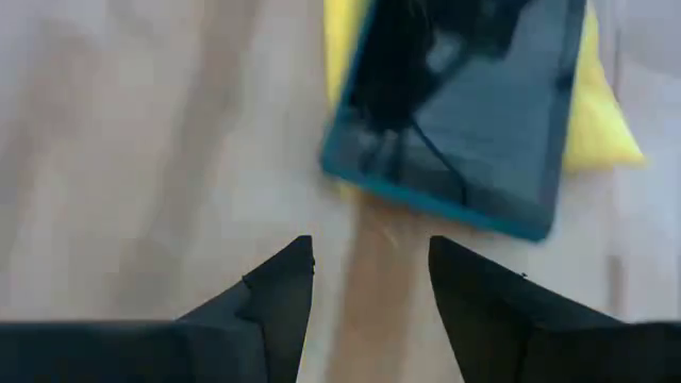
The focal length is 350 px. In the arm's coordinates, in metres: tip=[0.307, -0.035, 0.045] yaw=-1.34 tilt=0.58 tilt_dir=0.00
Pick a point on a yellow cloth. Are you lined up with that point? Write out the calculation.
Yellow cloth: pixel (601, 145)
Going straight down, the gripper lands at: (350, 259)
Offset right in the image ≈ 0.134 m
Offset up in the image ≈ 0.060 m
Image right, in the arm's axes = (cos(yaw), sin(yaw)) = (cos(-1.34), sin(-1.34)) = (0.229, -0.973)
Image up, in the arm's axes = (-sin(yaw), cos(yaw)) = (0.973, 0.229)
Move = offset right × image right + offset up × image up = 0.134 × (0.229, -0.973) + 0.060 × (0.973, 0.229) = (0.089, -0.117) m
Target = tip + move = (0.307, -0.035) + (0.089, -0.117) = (0.396, -0.152) m
Distance to move = √(0.089² + (-0.117)²) = 0.147 m
Lined up (within 0.02 m)? 0.147 ≥ 0.02, so no
